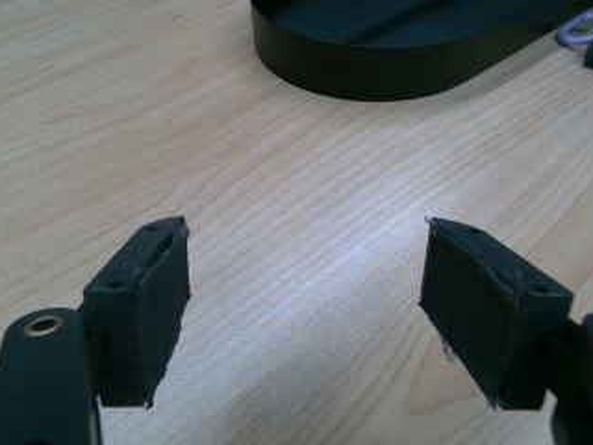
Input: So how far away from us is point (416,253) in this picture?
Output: about 16.0 cm
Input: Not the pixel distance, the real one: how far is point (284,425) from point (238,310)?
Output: about 4.2 cm
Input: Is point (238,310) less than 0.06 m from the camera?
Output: nope
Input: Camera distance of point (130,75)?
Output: about 24.4 cm
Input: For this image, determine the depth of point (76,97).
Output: about 23.0 cm
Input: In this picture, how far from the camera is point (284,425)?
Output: about 12.1 cm
